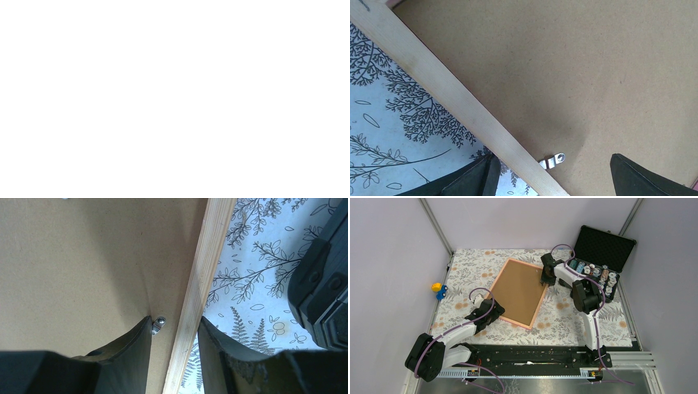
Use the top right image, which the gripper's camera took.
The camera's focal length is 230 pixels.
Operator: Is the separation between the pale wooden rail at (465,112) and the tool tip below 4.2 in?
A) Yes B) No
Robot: A)
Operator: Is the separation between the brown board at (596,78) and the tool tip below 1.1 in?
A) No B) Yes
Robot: A)
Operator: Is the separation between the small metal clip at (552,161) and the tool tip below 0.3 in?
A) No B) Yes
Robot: A)
